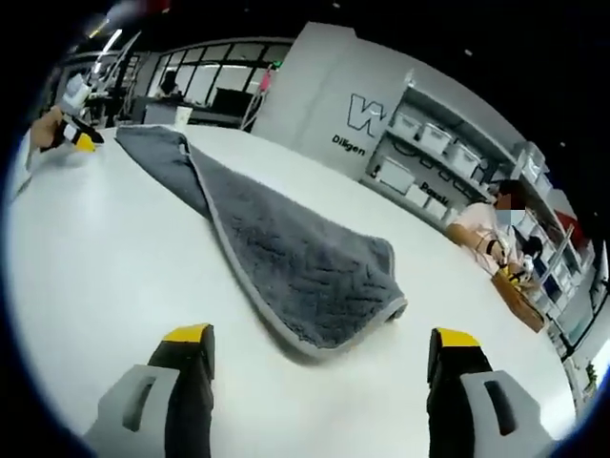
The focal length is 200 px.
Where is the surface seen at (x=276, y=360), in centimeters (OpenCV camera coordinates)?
(-2.7, 8.2, 11.6)

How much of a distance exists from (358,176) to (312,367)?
2.597 meters

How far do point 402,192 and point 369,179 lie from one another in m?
0.436

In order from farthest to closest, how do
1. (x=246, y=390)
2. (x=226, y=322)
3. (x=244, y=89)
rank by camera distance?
(x=244, y=89), (x=226, y=322), (x=246, y=390)

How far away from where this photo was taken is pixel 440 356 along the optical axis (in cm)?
6.8

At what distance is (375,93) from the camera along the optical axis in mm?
2032

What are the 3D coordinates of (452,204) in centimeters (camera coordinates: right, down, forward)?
(180.2, -44.1, 222.0)

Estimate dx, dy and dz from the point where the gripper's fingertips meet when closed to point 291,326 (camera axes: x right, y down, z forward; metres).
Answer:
(-0.030, 0.011, 0.011)

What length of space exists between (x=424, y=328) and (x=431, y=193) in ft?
8.440

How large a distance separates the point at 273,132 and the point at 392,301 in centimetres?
281.5

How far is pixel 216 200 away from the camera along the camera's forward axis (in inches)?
9.38

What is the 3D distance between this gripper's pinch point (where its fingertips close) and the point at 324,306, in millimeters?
38

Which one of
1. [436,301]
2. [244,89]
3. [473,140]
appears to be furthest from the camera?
[244,89]

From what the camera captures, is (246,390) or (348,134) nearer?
(246,390)

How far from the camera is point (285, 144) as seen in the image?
2.494 m

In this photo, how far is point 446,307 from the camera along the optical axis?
0.898ft

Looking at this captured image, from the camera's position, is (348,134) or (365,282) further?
(348,134)

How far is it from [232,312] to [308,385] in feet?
0.247

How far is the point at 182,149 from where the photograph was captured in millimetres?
340

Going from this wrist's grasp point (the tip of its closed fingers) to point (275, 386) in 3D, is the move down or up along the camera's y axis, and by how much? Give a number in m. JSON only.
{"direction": "down", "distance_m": 0.037}

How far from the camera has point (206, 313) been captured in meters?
0.121

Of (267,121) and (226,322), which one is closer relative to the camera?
(226,322)

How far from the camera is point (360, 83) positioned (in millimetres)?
2010

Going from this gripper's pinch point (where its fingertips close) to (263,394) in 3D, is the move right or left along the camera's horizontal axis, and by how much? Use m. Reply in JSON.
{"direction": "left", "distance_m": 0.043}

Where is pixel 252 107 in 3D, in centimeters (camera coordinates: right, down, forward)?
(-87.7, -177.4, 222.2)

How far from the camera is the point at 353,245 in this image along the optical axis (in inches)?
11.79

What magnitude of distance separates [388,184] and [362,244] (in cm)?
198.8
